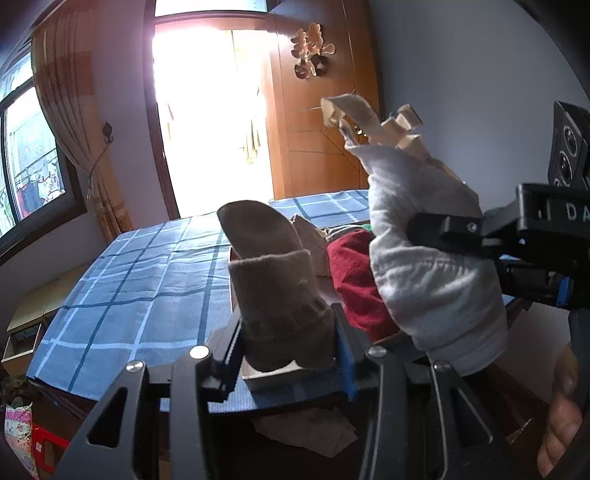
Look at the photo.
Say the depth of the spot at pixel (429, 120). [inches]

Maybe 27.1 inches.

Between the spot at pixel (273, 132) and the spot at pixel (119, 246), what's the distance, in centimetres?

126.9 centimetres or so.

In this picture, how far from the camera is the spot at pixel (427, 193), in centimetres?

Maybe 11.2 centimetres.

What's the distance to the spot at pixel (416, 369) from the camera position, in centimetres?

It's roughly 6.7 centimetres from the lens.

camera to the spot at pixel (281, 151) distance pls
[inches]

About 56.4 inches from the camera.

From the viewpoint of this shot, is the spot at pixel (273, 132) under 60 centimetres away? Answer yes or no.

No

